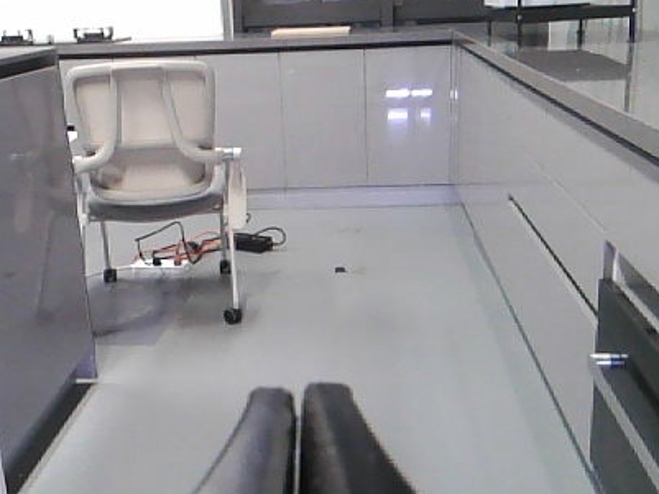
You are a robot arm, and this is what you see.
need distance the grey-faced island cabinet at (20, 250) to the wheeled chair at (158, 151)
A) 0.45 m
B) 1.33 m
C) 2.27 m
D) 0.78 m
D)
please estimate depth for the spot at pixel (592, 432)
A) 0.87 m
B) 1.62 m
B)
Which is closer to where the photo was taken from, the grey-faced island cabinet at (20, 250) or the wheeled chair at (158, 151)?
A) the wheeled chair
B) the grey-faced island cabinet
B)
So how far away from us is the spot at pixel (155, 86) in this picture?
A) 0.32 m
B) 1.21 m
C) 2.37 m
D) 0.62 m
C)
From where this photo was taken, how far away is the spot at pixel (426, 330)?
A) 5.05 m
B) 2.51 m
B)
Of the spot at pixel (526, 114) and the spot at pixel (649, 205), is the latter farther from the camera?
A) No
B) Yes
A)
The spot at pixel (372, 207) vs the spot at pixel (599, 396): how much deeper into the scene is the first?
A) 2.35 m
B) 1.10 m
A)
